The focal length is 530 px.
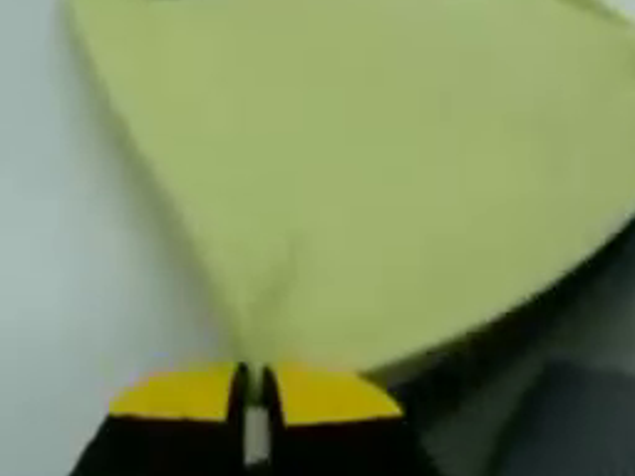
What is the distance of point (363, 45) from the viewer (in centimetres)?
22.5

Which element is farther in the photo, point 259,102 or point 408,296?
point 259,102

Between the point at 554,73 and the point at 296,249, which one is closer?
the point at 296,249

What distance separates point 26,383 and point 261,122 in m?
0.128

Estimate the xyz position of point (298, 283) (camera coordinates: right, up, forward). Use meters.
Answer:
(-0.006, -0.014, 0.164)

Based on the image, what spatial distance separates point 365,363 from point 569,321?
0.315ft

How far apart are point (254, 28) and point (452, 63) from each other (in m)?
0.094

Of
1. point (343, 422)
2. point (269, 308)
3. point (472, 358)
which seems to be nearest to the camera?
point (343, 422)

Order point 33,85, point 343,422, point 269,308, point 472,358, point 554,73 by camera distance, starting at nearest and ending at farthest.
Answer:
point 343,422 < point 269,308 < point 472,358 < point 33,85 < point 554,73

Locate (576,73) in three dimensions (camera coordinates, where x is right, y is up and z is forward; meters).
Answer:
(0.145, 0.083, 0.256)

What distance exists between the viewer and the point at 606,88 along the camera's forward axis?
0.843 ft

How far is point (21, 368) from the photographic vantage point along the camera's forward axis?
0.515 feet

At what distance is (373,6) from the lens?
24.1 cm

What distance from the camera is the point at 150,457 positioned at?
0.263 ft

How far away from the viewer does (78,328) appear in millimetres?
169

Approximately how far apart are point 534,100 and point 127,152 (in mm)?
188

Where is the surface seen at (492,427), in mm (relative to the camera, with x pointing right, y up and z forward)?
(62, -68, 170)

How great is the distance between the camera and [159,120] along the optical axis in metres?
0.190

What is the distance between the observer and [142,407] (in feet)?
0.310

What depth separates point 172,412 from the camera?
0.094 meters

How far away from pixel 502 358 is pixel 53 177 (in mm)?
185

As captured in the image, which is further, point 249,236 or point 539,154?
point 539,154

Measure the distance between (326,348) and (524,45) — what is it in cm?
19.8
